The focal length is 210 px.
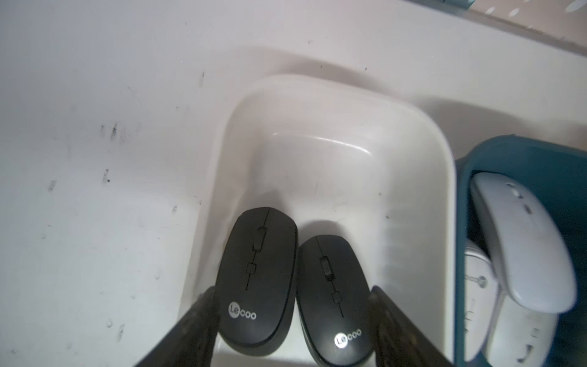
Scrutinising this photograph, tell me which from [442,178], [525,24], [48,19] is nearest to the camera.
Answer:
[442,178]

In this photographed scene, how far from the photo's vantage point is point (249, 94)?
134 mm

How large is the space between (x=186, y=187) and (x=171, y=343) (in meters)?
0.14

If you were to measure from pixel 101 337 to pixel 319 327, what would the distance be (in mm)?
169

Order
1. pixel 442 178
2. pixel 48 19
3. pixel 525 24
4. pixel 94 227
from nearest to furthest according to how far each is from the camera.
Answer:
1. pixel 442 178
2. pixel 94 227
3. pixel 48 19
4. pixel 525 24

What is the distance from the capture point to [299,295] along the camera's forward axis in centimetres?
16.0

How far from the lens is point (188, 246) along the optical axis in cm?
17.7

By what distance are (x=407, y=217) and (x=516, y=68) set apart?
24.9 cm

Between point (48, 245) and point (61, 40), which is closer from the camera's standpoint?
point (48, 245)

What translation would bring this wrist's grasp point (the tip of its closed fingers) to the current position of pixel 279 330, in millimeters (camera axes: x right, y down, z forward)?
(-9, 48, 47)

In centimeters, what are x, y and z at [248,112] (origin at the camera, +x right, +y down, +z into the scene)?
(-3.0, -4.4, 14.5)

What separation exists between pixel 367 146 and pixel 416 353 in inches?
6.22

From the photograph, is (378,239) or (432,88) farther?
(432,88)

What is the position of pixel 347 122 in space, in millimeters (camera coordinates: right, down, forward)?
(47, -45, 175)

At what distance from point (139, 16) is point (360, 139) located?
243mm

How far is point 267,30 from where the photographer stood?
0.713 ft

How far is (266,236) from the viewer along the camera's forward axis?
160 mm

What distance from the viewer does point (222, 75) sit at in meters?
0.20

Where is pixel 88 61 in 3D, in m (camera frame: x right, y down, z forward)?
(-0.188, -0.102, 0.190)

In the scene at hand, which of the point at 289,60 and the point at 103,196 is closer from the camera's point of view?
the point at 103,196

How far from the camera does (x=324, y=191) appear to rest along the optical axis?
0.643 ft

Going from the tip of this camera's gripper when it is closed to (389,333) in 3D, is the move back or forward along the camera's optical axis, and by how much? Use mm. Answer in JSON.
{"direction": "back", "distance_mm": 19}

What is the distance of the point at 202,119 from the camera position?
195 millimetres

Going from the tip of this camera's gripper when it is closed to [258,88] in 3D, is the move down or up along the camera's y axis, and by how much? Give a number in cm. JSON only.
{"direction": "up", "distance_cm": 10.7}

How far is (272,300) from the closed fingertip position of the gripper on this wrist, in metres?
0.06

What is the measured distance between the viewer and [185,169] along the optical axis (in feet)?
0.61

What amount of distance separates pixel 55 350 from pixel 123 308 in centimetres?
5.1
